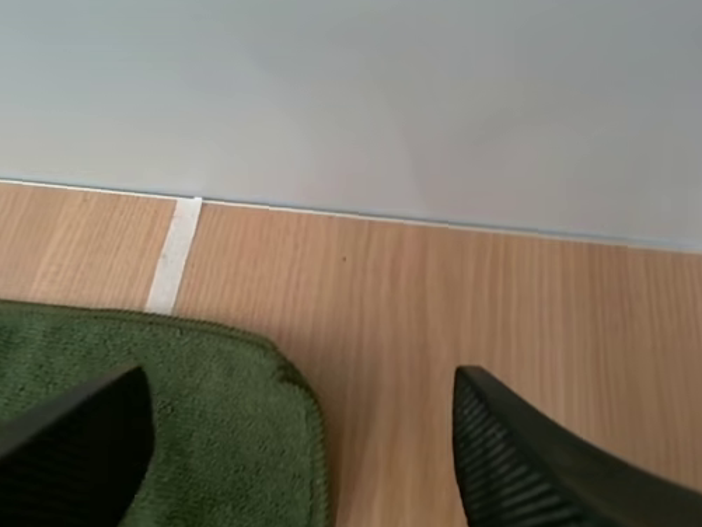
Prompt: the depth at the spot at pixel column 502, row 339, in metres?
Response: It's roughly 0.205 m from the lens.

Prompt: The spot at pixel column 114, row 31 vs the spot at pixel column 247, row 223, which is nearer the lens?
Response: I'd say the spot at pixel column 114, row 31.

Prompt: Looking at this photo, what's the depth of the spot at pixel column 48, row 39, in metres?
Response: It's about 0.149 m away.

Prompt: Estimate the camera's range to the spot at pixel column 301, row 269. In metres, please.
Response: 0.224 m from the camera.

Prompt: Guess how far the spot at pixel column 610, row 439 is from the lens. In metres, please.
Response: It's about 0.190 m away.

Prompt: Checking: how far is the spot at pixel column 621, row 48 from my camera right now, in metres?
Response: 0.121 m or so.

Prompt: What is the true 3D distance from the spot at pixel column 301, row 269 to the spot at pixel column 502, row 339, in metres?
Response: That's roughly 0.084 m.

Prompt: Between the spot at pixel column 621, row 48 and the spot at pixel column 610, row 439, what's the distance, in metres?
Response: About 0.134 m.

